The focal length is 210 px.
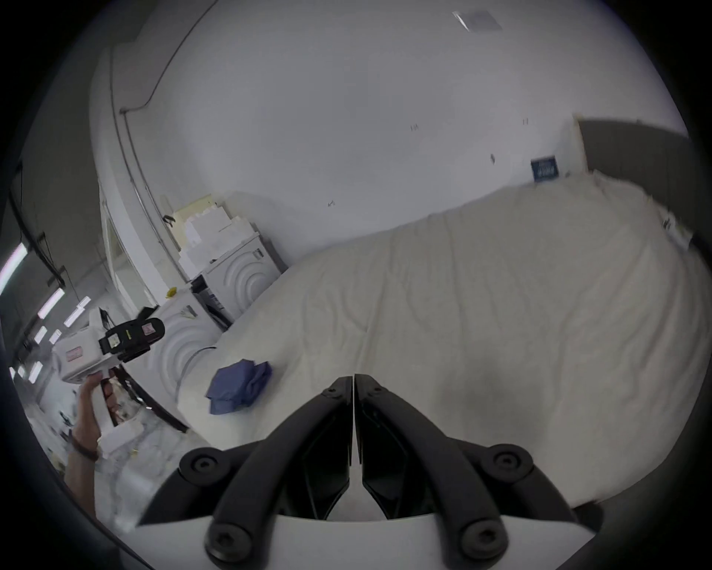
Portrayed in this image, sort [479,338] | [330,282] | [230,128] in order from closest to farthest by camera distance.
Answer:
[479,338] → [330,282] → [230,128]

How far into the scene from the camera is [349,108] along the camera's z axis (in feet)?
2.914

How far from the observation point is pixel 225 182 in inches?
54.24

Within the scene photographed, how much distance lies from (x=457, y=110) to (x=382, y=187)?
2.004ft

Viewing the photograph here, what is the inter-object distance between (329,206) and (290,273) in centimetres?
49.4

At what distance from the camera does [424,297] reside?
512 millimetres

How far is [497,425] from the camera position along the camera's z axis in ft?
0.685

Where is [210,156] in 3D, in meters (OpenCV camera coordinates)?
(-1.219, -1.075, 1.264)

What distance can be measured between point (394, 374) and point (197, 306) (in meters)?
1.098

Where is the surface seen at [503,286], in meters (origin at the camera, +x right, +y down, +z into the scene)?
(0.331, 0.003, 0.403)

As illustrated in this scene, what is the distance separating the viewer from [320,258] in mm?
1225

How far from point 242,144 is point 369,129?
93.3 cm

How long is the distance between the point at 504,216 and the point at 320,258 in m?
0.970

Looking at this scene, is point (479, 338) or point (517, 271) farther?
point (517, 271)

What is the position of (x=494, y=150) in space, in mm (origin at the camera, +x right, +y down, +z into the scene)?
(719, -701, 797)

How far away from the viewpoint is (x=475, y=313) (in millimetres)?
391

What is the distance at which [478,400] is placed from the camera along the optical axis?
0.255 metres

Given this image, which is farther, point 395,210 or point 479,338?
point 395,210

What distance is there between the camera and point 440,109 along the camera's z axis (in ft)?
2.523

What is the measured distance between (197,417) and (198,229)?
108.2cm

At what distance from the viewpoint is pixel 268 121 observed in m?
1.019

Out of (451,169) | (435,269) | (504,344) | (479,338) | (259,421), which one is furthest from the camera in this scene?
(451,169)

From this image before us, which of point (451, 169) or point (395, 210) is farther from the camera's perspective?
point (395, 210)
